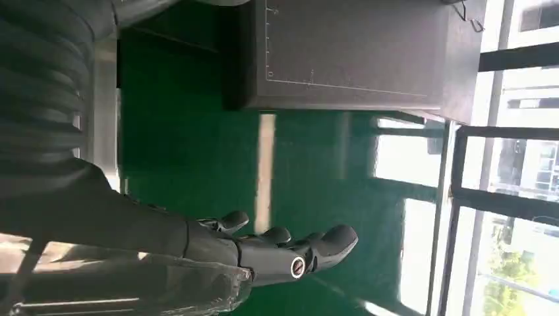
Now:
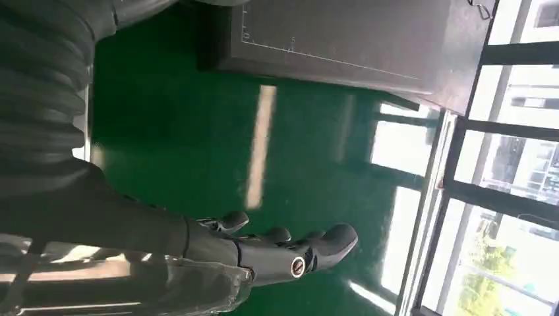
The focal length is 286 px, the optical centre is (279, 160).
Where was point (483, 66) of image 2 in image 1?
[478, 74]
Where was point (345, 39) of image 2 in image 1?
[358, 67]
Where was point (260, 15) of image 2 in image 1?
[281, 53]
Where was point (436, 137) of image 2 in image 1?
[444, 148]
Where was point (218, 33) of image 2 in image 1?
[243, 75]
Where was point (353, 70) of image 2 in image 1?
[367, 94]
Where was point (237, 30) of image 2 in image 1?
[262, 70]
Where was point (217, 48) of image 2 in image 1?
[244, 88]
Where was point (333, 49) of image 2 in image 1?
[348, 77]
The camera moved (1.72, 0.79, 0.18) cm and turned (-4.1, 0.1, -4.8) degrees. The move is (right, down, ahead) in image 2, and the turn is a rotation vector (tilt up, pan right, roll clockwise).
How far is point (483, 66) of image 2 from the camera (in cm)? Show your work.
Match in image 1: (478, 74)
Lens distortion: small
With the camera's turn undone = (478, 74) rotated by (4.1, -0.1, 4.8) degrees = (489, 69)
Disparity in x = 489 - 483 = 6 px, too small to triangulate
Depth ~ 118.2 cm
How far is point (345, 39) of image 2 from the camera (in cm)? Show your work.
Match in image 1: (358, 67)
Lens distortion: small
With the camera's turn undone = (358, 67) rotated by (4.1, -0.1, 4.8) degrees = (368, 51)
Disparity in x = 368 - 345 = 23 px
Pixels from centre = 368 - 279 = 89 px
Depth = (focal length * move right - pixels from centre * move ahead) / disparity = (286 * 1.72 - 89 * 0.18) / 23 = (491.92 - 16.02) / 23 = 475.9 / 23 = 20.7 cm
